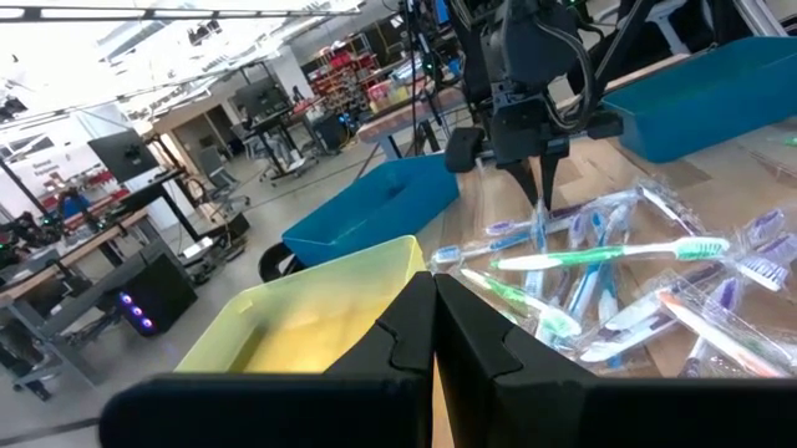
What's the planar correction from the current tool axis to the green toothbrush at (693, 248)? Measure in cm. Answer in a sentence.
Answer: It's 20.9 cm right and 6.2 cm down in the gripper's frame.
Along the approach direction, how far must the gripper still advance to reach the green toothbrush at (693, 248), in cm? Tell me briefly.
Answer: 18.2 cm or so.
